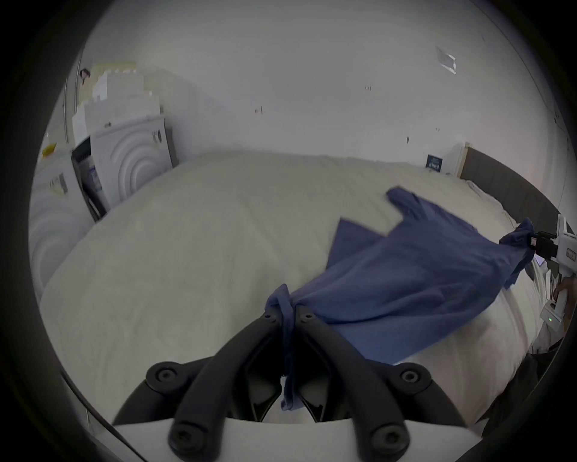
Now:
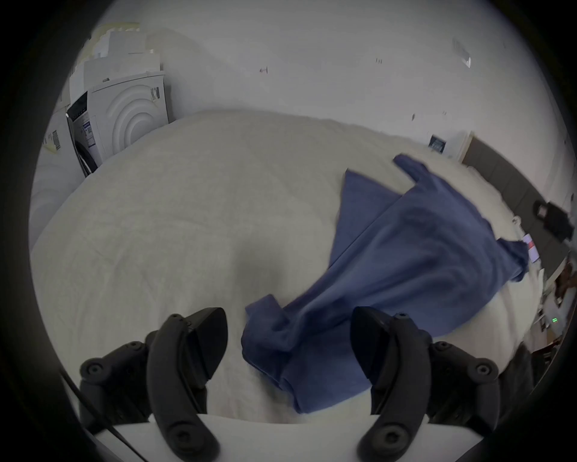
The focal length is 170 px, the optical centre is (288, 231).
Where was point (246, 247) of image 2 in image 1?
[242, 312]
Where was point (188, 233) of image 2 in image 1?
[193, 297]
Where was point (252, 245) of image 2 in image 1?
[247, 310]
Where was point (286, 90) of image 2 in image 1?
[281, 128]
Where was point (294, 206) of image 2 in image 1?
[285, 269]
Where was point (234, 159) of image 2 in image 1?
[231, 217]
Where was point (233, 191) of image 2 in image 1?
[230, 254]
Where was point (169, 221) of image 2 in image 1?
[175, 284]
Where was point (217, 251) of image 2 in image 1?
[218, 315]
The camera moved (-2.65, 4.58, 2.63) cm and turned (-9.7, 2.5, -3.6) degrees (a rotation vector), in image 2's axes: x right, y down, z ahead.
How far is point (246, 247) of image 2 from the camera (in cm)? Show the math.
In image 1: (242, 312)
Lens distortion: too large to triangulate
Depth by eye ≈ 17.6 cm
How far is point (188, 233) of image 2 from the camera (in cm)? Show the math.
In image 1: (193, 297)
Lens distortion: too large to triangulate
Depth by eye ≈ 18.1 cm
